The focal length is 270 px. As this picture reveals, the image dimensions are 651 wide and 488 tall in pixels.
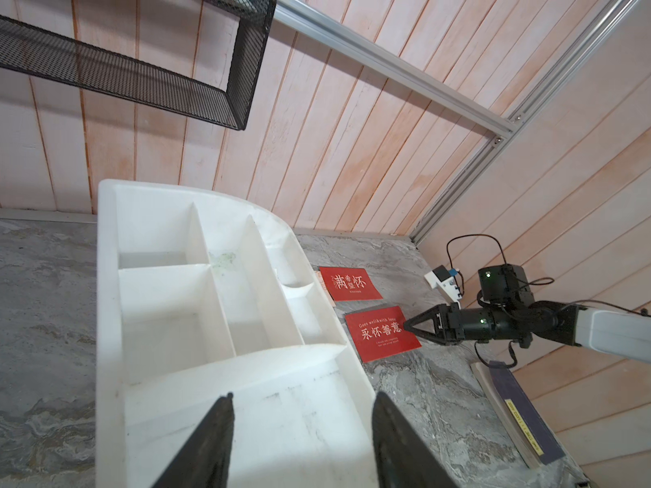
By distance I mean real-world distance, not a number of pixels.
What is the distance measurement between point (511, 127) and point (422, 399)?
2.114ft

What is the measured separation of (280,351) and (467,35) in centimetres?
65.3

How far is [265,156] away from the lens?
1.772 feet

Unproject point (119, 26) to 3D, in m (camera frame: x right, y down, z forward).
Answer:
(-0.261, -0.258, 0.329)

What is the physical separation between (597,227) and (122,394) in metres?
0.86

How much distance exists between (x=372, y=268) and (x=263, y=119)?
41.4 cm

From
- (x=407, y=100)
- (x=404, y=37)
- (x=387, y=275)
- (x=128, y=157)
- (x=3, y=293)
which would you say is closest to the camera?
(x=3, y=293)

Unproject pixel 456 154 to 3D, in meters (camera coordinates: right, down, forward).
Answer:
(0.349, -0.226, 0.779)

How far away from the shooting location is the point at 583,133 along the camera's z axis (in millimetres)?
660

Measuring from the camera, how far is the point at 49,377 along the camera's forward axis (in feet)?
0.92

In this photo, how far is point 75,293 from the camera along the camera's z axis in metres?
0.35

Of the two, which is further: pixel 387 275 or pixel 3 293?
pixel 387 275

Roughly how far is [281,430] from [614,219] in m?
0.78

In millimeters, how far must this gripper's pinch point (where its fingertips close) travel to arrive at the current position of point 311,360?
118

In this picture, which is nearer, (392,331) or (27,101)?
(27,101)

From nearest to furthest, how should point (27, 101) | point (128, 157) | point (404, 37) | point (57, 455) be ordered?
point (57, 455) < point (27, 101) < point (128, 157) < point (404, 37)

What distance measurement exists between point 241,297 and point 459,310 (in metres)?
0.43

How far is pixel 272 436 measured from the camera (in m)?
0.17

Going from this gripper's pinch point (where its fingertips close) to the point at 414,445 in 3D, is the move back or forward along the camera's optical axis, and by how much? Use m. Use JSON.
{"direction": "back", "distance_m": 0.024}

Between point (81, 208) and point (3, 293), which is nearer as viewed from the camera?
point (3, 293)

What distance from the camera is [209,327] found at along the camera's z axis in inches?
7.05

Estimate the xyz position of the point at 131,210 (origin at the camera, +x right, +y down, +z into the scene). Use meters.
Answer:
(-0.140, -0.022, 0.185)

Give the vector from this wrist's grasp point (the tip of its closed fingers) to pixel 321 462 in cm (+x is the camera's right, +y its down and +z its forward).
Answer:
(0.5, 8.4, 8.5)

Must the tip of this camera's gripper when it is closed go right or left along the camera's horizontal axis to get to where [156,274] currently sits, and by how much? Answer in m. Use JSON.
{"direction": "left", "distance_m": 0.094}

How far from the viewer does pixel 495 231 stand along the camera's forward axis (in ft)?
2.58

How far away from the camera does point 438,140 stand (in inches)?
28.14

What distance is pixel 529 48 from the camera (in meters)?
0.63
